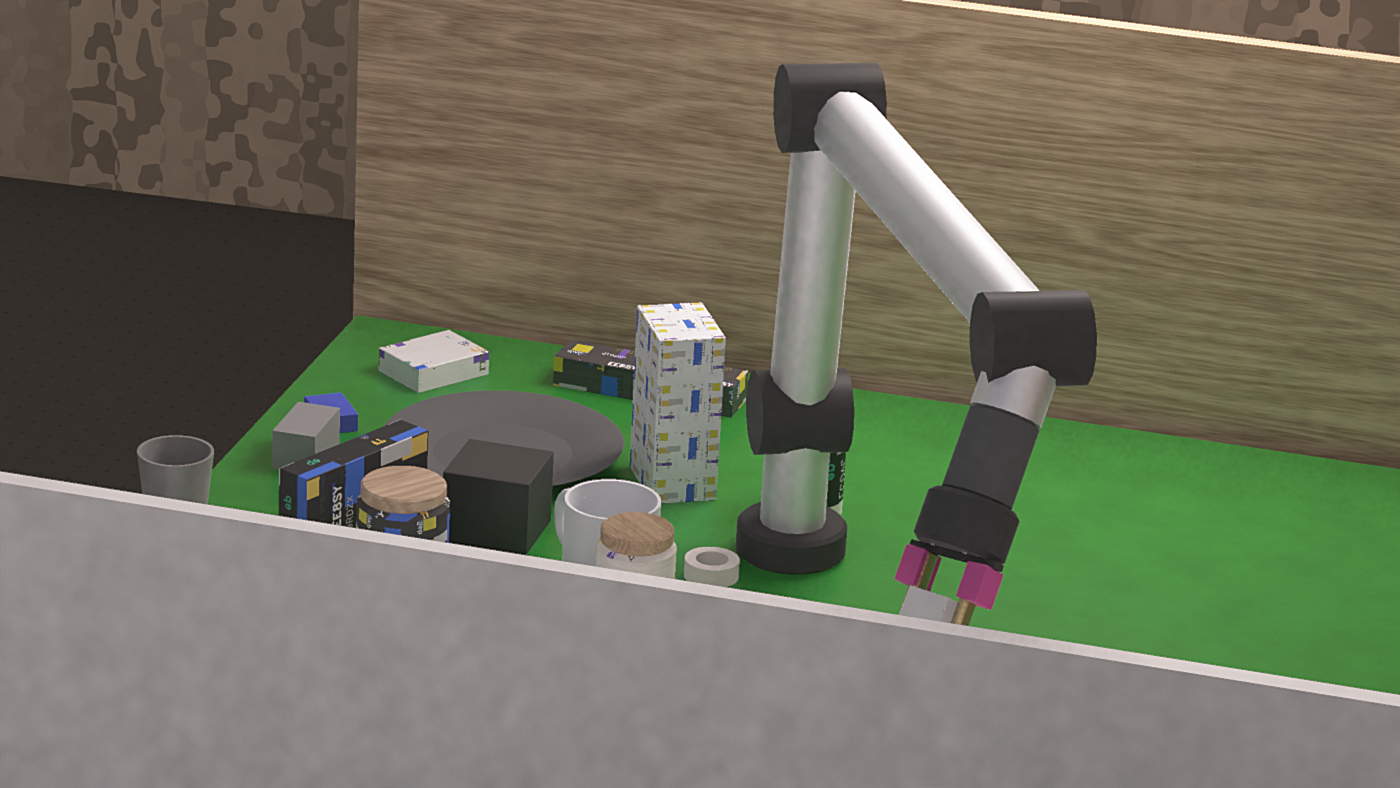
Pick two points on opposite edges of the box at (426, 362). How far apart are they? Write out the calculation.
Real size ~ 10.7 cm
Edges: (385, 373), (482, 349)
Size in the image = sqrt((482 - 385)**2 + (373 - 349)**2) = 100 px
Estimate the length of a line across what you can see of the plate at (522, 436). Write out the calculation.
Real size ~ 20.6 cm
Edges: (428, 430), (623, 444)
Size in the image = sqrt((623 - 428)**2 + (444 - 430)**2) = 196 px
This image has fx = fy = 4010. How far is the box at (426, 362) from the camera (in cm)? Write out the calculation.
Depth = focal length * real size / size in the image = 4010 * 10.7 / 100 = 429.1 cm
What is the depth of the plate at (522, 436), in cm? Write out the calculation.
Depth = focal length * real size / size in the image = 4010 * 20.6 / 196 = 421.5 cm
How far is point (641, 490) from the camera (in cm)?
383.1
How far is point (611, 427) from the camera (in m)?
4.147
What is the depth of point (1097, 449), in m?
4.205
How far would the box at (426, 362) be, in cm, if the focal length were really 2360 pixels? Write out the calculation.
Depth = focal length * real size / size in the image = 2360 * 10.7 / 100 = 252.5 cm
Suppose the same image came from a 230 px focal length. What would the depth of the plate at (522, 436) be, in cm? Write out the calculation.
Depth = focal length * real size / size in the image = 230 * 20.6 / 196 = 24.2 cm
